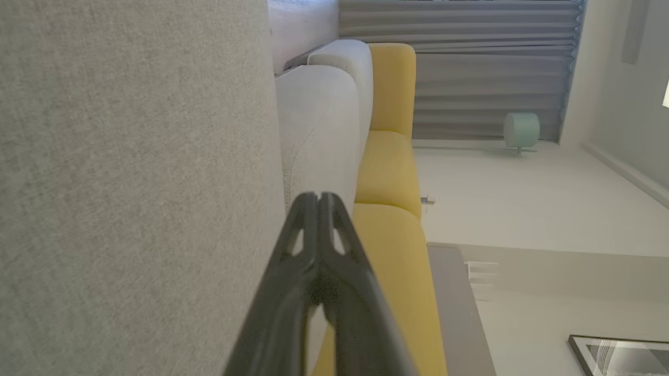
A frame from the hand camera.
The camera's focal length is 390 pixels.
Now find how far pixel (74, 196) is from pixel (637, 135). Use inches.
Around 146.5 inches.
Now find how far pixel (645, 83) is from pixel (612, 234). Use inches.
Around 58.2 inches.
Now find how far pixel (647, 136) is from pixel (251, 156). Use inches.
Around 137.7 inches.
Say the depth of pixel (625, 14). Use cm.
Around 317.0 centimeters.
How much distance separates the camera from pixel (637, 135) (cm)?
Around 297.0 centimeters.
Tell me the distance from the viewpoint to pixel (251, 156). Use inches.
Around 11.5 inches.
